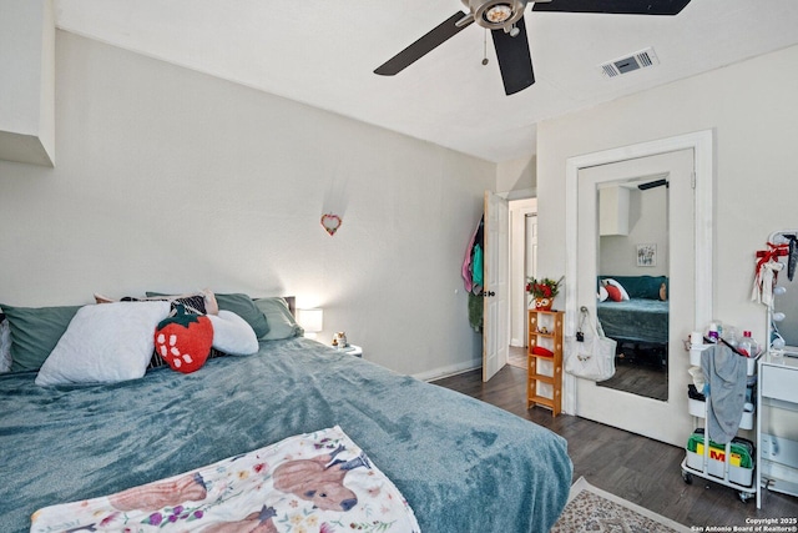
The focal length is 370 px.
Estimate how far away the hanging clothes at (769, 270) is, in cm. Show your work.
Edge pixels: (780, 243), (755, 302)
Actual size ≈ 37.8 cm
Apparent size = √((780 - 755)² + (302 - 243)²) = 64 px
Depth = focal length · actual size / apparent size = 370 · 37.8 / 64 = 218.5 cm
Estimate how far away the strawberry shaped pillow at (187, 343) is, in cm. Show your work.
Edge pixels: (182, 304), (182, 373)
Actual size ≈ 33.4 cm
Apparent size = 373 - 304 = 69 px
Depth = focal length · actual size / apparent size = 370 · 33.4 / 69 = 179.1 cm
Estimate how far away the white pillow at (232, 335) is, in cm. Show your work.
Edge pixels: (212, 341), (258, 341)
Actual size ≈ 26.1 cm
Apparent size = 258 - 212 = 46 px
Depth = focal length · actual size / apparent size = 370 · 26.1 / 46 = 209.9 cm
